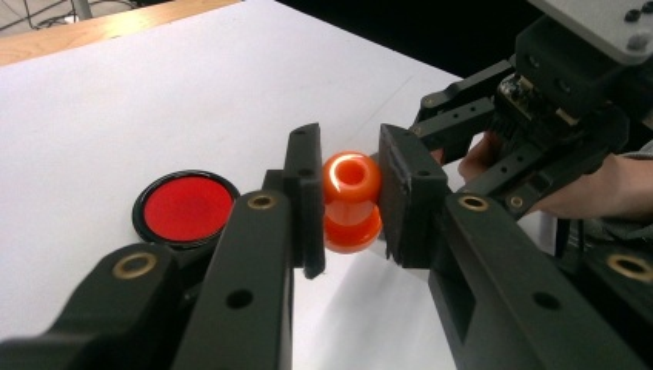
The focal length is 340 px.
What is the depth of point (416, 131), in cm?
18.5
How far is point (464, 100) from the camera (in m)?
0.19
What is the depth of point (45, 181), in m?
0.23
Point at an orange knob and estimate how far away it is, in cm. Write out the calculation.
Position in the image: (350, 170)
Edge pixels: (351, 151), (354, 251)
Apparent span = √((354 - 351)² + (251 - 151)²) = 100 px
Actual span ≈ 3.4 cm
Distance from the camera = focal length · actual span / apparent span = 340 · 3.4 / 100 = 11.6 cm
